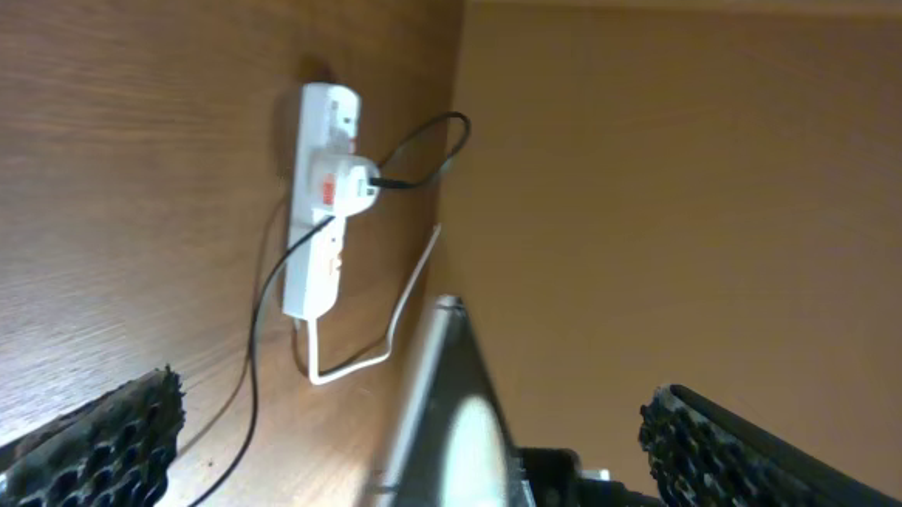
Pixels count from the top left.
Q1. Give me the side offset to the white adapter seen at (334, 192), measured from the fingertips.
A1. 7.0 cm left

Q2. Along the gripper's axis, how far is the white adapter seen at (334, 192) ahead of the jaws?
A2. 30.0 cm

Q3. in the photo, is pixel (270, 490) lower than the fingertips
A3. yes

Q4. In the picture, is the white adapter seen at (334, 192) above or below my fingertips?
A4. above

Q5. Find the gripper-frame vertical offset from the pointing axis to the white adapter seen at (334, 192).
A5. 7.7 cm down

